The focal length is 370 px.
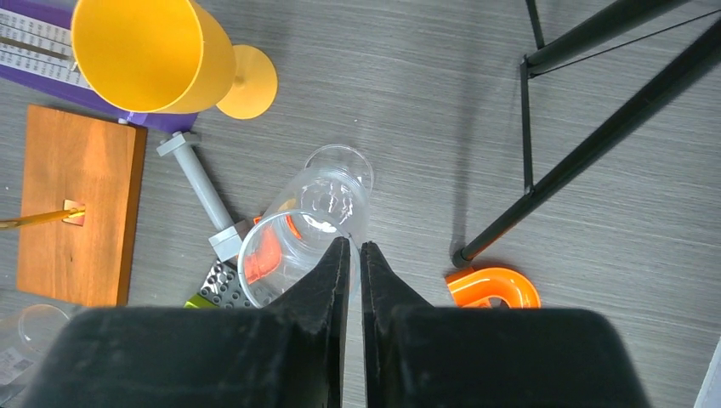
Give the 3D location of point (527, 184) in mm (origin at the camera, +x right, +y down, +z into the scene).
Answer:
(114, -15, 254)

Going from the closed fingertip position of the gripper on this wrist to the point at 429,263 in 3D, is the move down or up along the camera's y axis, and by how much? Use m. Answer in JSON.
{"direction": "down", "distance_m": 0.047}

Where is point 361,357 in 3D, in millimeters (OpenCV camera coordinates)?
(-1, 174, 420)

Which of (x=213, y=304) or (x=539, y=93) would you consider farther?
(x=213, y=304)

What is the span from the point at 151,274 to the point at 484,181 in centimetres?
38.9

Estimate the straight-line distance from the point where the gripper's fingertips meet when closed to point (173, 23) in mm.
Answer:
225

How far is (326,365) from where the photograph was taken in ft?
0.177

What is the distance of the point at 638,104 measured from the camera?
16.4 centimetres

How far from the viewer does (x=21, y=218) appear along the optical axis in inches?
13.50

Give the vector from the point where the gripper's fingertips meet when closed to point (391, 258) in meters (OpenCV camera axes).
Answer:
(0.034, 0.042, 0.252)

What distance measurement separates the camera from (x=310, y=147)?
0.389m

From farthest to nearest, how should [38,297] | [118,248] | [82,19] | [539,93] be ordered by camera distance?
[38,297]
[118,248]
[539,93]
[82,19]

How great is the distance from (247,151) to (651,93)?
344 mm

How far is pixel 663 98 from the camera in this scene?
156 millimetres

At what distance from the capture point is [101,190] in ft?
1.291

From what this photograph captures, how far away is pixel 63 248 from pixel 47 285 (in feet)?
0.166

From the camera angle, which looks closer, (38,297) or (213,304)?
(213,304)

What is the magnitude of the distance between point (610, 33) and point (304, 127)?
0.884 feet

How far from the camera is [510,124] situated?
0.370m

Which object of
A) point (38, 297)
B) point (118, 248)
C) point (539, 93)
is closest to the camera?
point (539, 93)

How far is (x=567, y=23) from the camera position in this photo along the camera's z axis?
35.2 centimetres

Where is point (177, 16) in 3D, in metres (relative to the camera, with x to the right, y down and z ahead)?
(-0.128, -0.131, 0.252)

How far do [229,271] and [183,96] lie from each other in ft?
0.759

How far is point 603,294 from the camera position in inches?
15.37

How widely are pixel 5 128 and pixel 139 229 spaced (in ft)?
0.611

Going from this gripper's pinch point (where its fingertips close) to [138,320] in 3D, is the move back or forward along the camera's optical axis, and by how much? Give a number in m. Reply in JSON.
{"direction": "back", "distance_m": 0.116}

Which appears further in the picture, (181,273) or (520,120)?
(181,273)
